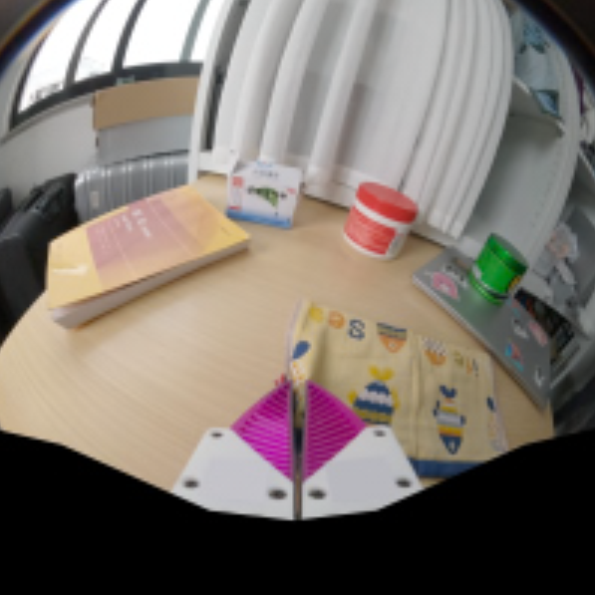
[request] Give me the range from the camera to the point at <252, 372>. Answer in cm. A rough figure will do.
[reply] around 20 cm
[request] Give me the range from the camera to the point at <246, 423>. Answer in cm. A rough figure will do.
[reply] around 11 cm
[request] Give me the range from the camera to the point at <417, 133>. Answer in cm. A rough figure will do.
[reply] around 32 cm
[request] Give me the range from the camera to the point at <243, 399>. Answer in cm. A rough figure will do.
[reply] around 18 cm
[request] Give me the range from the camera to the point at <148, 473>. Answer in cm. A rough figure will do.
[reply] around 12 cm
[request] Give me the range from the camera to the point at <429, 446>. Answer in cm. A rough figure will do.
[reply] around 17 cm
